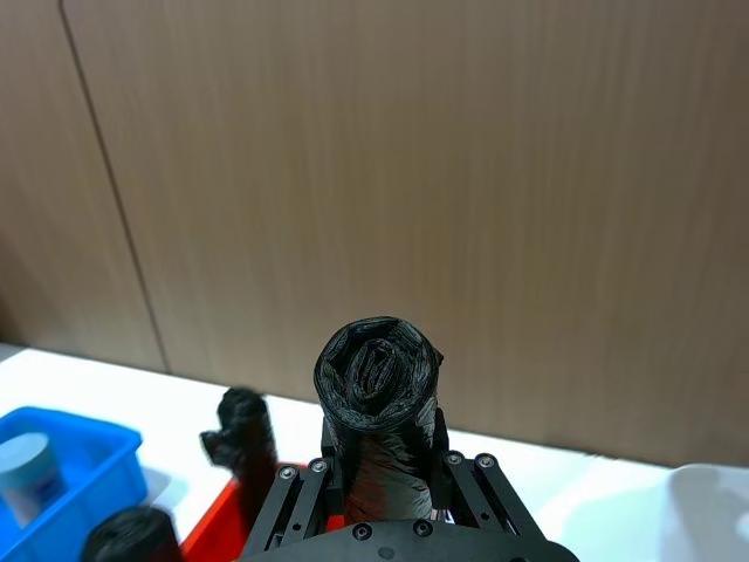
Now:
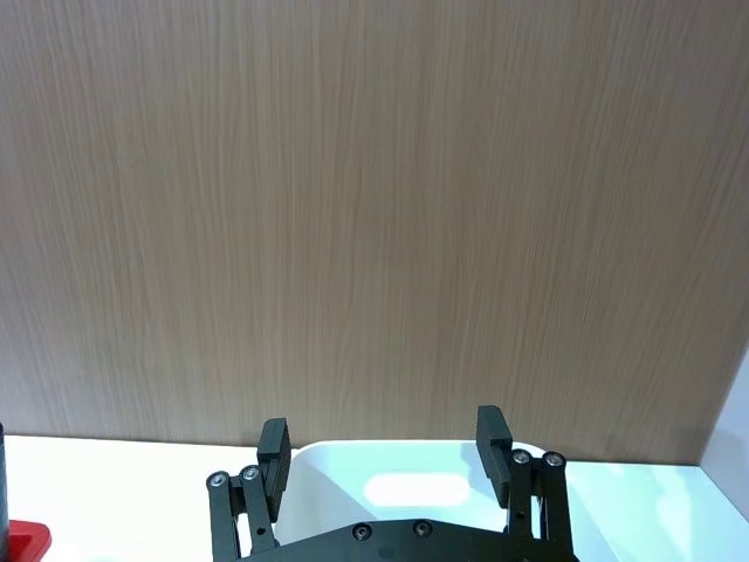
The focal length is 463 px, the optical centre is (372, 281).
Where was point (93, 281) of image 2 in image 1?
[429, 286]
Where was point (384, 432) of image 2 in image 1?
[711, 455]
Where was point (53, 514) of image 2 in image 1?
hidden
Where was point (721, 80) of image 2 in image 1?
out of view
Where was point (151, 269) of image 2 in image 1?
[485, 277]
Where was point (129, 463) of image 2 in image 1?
hidden
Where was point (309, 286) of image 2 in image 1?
[647, 297]
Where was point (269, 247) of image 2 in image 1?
[609, 258]
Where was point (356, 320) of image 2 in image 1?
[697, 334]
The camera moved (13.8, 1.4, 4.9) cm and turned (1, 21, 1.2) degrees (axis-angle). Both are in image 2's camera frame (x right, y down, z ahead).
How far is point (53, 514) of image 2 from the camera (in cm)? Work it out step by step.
Same point in image 1: hidden, so can't triangulate
Depth by eye ~ 39.5 cm
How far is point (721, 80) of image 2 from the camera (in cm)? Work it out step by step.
Same point in image 1: out of view, so can't triangulate
Depth by eye ~ 33.9 cm
